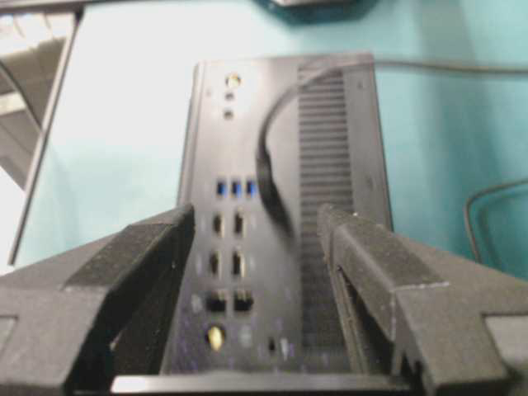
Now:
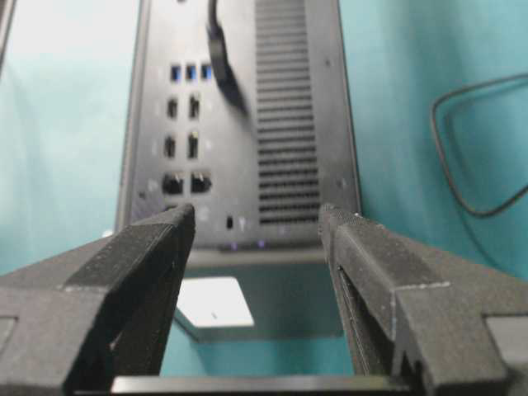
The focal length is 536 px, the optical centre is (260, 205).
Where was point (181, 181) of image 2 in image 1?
[224, 300]
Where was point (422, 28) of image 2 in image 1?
[456, 124]
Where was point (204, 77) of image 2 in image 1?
[248, 194]
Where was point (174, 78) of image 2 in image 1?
[219, 194]
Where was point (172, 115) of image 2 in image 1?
[217, 232]
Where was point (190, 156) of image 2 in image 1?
[234, 275]
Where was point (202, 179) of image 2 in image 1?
[245, 300]
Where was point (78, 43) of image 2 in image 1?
[123, 132]
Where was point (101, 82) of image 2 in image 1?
[144, 172]
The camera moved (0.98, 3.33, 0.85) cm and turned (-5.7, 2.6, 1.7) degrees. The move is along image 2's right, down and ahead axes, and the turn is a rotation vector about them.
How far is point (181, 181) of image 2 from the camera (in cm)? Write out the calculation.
Same point in image 1: (224, 300)
Lens distortion: small
Without the rotation = (224, 300) rotated by (5.7, -2.6, -1.7) degrees = (202, 247)
Shift in y = 247 - 181 = 66 px
Pixels from centre = 247 - 205 = 42 px
Depth = (focal length * move down - pixels from centre * move ahead) / shift = (536 * 3.33 - 42 * 0.85) / 66 = (1784.88 - 35.7) / 66 = 1749.18 / 66 = 26.5 cm
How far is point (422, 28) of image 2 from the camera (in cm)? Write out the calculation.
Same point in image 1: (456, 124)
Lens distortion: small
Without the rotation = (456, 124) rotated by (5.7, -2.6, -1.7) degrees = (429, 65)
Shift in y = 65 - 28 = 37 px
Pixels from centre = 65 - 205 = -140 px
Depth = (focal length * move down - pixels from centre * move ahead) / shift = (536 * 3.33 - (-140) * 0.85) / 37 = (1784.88 - (-119)) / 37 = 1903.88 / 37 = 51.5 cm
